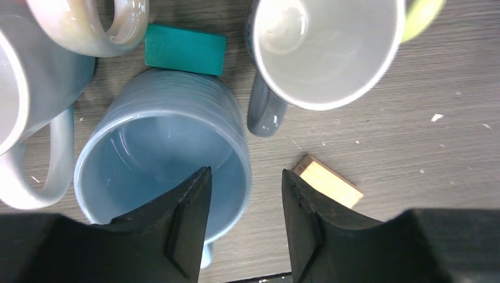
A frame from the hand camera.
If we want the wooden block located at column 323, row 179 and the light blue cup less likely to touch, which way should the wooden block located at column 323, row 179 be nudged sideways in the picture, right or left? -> right
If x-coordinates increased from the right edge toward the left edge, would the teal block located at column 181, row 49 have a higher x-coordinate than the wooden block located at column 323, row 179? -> yes
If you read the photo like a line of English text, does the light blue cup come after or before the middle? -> before
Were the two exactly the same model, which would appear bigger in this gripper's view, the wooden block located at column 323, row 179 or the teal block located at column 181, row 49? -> the teal block
